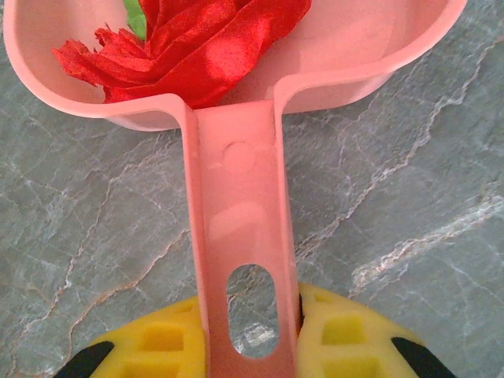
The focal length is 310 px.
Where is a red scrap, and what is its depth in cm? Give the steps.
Pixel: (198, 46)
Endpoints: (54, 54), (263, 54)
Span in pixels = 263 - 54 = 209 px
Real span: about 6.5 cm
Distance = focal length * real span / span in pixels = 310 * 6.5 / 209 = 9.6 cm
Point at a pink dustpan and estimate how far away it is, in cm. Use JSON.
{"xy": [240, 235], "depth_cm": 8.3}
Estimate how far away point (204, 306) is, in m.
0.07
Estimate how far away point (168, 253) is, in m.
0.13
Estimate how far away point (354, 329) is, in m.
0.07
